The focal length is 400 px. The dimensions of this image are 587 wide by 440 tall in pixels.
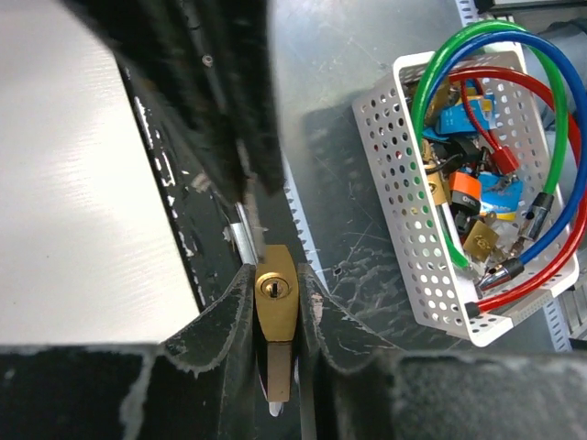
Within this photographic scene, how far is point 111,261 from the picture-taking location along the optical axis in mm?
322

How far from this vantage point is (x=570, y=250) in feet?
1.546

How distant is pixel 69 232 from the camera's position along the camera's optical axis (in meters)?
0.310

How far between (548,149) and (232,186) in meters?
0.519

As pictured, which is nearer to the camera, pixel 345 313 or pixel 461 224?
pixel 345 313

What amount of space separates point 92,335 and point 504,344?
0.506 meters

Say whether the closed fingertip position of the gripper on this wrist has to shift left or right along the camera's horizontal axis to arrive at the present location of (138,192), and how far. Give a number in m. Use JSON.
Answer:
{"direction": "left", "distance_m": 0.128}

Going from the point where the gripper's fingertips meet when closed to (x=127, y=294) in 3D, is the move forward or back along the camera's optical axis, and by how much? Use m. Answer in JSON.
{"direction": "forward", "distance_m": 0.177}

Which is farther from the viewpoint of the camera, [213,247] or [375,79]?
[375,79]

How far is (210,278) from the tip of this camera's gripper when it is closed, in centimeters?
22.4

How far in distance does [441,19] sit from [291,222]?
0.368m

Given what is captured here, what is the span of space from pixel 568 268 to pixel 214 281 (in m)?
0.425

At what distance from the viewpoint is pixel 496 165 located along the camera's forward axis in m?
0.510

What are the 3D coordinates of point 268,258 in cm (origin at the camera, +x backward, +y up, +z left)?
(-12.3, -1.2, 0.8)

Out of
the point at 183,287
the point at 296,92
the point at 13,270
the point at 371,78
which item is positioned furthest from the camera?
the point at 371,78

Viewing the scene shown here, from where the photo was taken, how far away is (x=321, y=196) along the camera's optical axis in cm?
42.1

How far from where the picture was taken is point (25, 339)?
0.949 ft

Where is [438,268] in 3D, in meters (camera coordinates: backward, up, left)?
(-0.401, -0.048, -0.146)

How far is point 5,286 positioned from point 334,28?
408 millimetres

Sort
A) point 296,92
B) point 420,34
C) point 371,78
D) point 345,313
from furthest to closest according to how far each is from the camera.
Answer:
point 420,34
point 371,78
point 296,92
point 345,313

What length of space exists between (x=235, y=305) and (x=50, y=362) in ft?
0.228

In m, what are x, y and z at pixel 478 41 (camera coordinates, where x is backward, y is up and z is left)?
(-0.407, 0.182, -0.188)

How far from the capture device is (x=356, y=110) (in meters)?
0.443

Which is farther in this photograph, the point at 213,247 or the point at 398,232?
the point at 398,232

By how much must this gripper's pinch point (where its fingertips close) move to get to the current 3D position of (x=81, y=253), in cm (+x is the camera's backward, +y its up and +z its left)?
(-16.4, -0.8, 16.5)

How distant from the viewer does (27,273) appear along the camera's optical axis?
294 millimetres

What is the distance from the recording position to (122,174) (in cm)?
33.3
